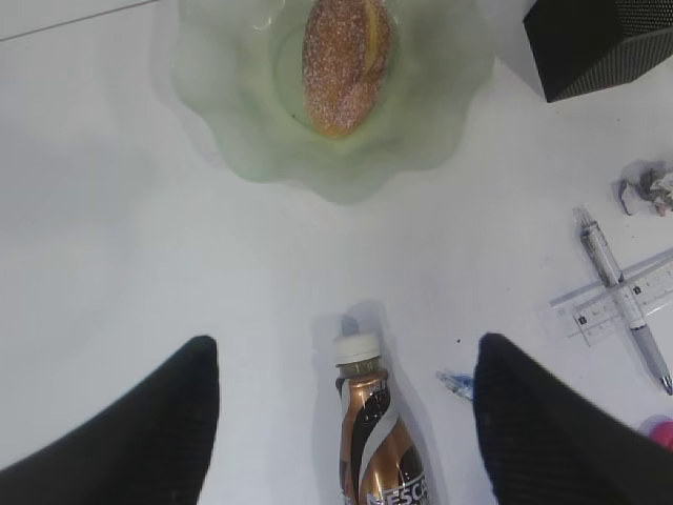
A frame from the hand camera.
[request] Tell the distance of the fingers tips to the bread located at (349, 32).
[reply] 27.9 centimetres.
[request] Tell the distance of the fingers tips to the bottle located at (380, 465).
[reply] 24.0 centimetres.
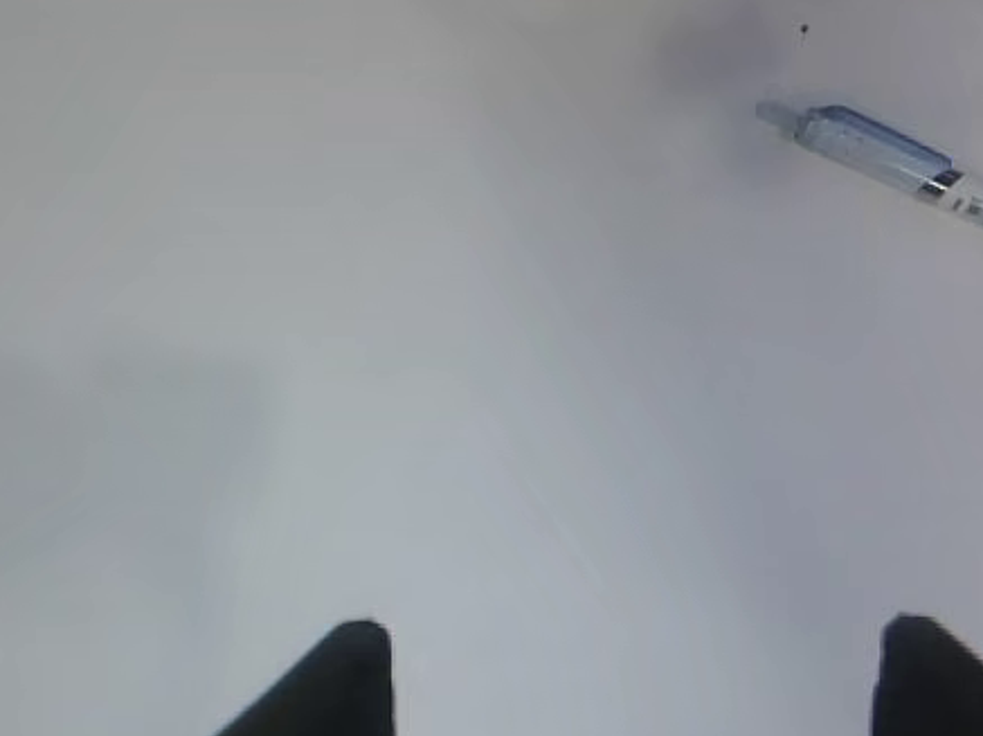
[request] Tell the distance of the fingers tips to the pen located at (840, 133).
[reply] 26.4 centimetres.
